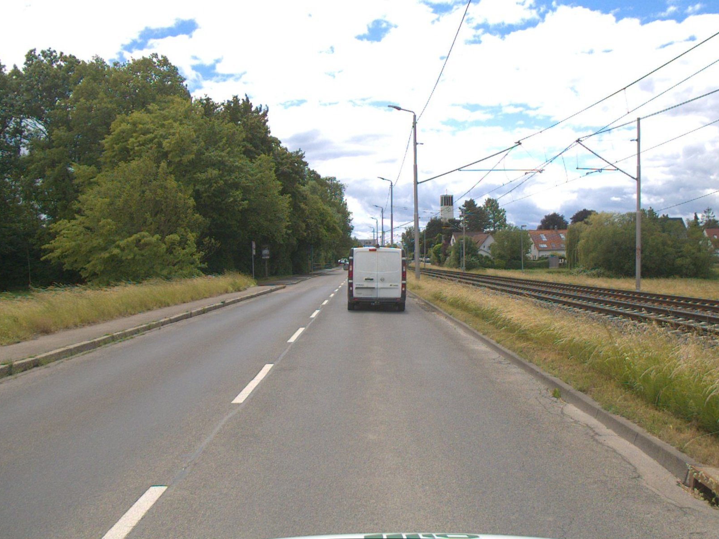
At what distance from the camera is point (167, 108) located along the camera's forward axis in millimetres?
59840

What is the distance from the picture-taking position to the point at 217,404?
788 cm

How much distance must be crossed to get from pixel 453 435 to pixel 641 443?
1.64 metres

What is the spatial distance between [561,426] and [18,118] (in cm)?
6684

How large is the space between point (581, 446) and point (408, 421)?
166 cm

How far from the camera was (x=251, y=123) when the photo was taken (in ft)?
206

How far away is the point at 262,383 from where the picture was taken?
30.3 feet

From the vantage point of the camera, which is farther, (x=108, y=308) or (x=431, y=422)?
(x=108, y=308)

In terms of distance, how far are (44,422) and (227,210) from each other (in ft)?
150

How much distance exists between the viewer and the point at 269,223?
54.2 metres

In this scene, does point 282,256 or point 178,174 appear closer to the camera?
point 178,174

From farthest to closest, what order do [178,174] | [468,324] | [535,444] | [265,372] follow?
[178,174]
[468,324]
[265,372]
[535,444]

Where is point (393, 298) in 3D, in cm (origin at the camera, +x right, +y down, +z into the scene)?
(103, 82, 2185)

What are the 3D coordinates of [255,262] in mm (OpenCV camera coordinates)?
(-9292, -558, 64988)

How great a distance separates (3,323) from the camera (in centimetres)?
1449

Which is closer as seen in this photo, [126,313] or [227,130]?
[126,313]

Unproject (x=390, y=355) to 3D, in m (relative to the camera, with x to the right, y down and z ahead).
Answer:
(0.51, 1.35, 11.99)

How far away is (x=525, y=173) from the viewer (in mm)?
36989

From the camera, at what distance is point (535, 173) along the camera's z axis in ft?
121

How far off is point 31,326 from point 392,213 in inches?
2171

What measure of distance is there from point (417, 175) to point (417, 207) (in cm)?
156

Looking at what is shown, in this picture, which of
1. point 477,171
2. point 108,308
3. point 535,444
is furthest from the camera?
point 477,171

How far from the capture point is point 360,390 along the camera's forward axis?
868cm
